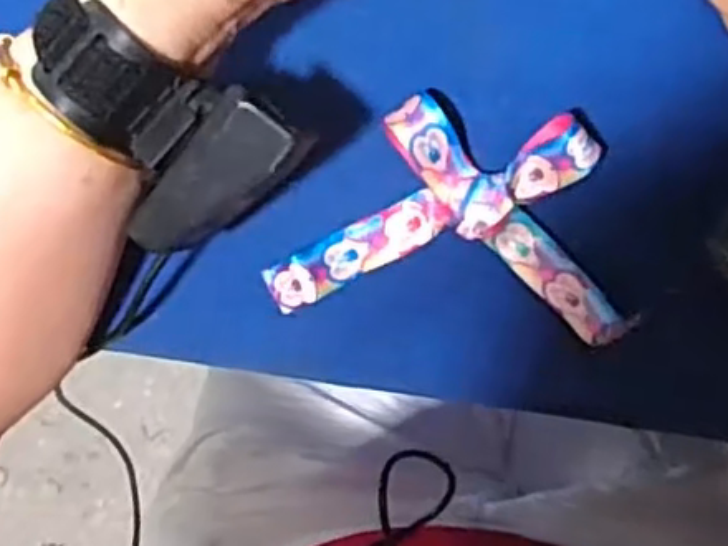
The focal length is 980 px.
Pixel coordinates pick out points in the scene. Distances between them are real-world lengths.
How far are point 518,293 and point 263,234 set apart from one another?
103 millimetres

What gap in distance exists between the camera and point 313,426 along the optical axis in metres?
0.536

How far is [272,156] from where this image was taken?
1.044 ft

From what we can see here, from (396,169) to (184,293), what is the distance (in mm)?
98

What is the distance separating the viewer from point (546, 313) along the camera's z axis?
15.17 inches

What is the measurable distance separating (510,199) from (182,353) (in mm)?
144

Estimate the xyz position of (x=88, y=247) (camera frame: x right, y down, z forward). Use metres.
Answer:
(-0.097, -0.009, 0.341)

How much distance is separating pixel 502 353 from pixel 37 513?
89.1 centimetres

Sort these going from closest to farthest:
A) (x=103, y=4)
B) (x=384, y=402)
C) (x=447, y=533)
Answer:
(x=103, y=4) < (x=447, y=533) < (x=384, y=402)

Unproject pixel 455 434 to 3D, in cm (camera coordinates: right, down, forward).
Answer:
(5.3, 9.3, 56.4)

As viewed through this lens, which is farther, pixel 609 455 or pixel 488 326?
pixel 609 455

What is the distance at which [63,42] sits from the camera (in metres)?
0.302

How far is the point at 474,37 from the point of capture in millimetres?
379

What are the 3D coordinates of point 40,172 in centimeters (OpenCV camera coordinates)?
(-10.4, -3.2, 31.3)

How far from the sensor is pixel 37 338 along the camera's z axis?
0.347m

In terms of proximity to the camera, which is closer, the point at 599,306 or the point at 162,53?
the point at 162,53

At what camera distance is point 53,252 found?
1.083 ft

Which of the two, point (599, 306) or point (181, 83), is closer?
point (181, 83)

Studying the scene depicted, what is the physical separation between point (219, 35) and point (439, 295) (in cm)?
13.7

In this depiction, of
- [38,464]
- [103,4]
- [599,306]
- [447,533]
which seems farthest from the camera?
[38,464]

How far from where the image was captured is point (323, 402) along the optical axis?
1.787ft

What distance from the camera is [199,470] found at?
0.560m

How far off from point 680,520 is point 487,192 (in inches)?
10.44
